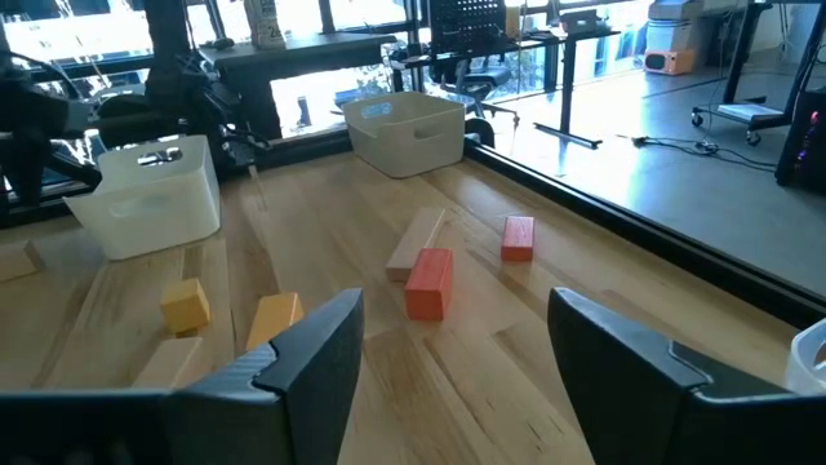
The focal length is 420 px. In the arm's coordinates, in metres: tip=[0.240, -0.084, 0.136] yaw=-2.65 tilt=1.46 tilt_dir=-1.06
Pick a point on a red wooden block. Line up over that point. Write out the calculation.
Red wooden block: at (518, 239)
Spot straight below the gripper: below the picture
Error right in the picture ≈ 0.068 m
Error up in the picture ≈ 0.267 m
Picture right, in the arm's axes = (cos(yaw), sin(yaw)) = (cos(-2.65), sin(-2.65)) = (-0.882, -0.472)
Picture up, in the arm's axes = (-sin(yaw), cos(yaw)) = (0.472, -0.882)
Move = error right × picture right + error up × picture up = 0.068 × (-0.882, -0.472) + 0.267 × (0.472, -0.882) = (0.066, -0.268) m
Target = tip + move = (0.240, -0.084) + (0.066, -0.268) = (0.306, -0.352) m
Length of the move = √(0.066² + (-0.268)²) = 0.276 m
Lined up to begin with (within 0.02 m)? 0.276 ≥ 0.02, so no
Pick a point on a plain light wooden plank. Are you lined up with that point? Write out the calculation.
Plain light wooden plank: at (420, 237)
Spot straight below the gripper: below the picture
Error right in the picture ≈ -0.026 m
Error up in the picture ≈ 0.290 m
Picture right, in the arm's axes = (cos(yaw), sin(yaw)) = (cos(-2.65), sin(-2.65)) = (-0.882, -0.472)
Picture up, in the arm's axes = (-sin(yaw), cos(yaw)) = (0.472, -0.882)
Move = error right × picture right + error up × picture up = -0.026 × (-0.882, -0.472) + 0.290 × (0.472, -0.882) = (0.160, -0.244) m
Target = tip + move = (0.240, -0.084) + (0.160, -0.244) = (0.400, -0.328) m
Length of the move = √(0.160² + (-0.244)²) = 0.292 m
Lined up (within 0.02 m)? 0.292 ≥ 0.02, so no
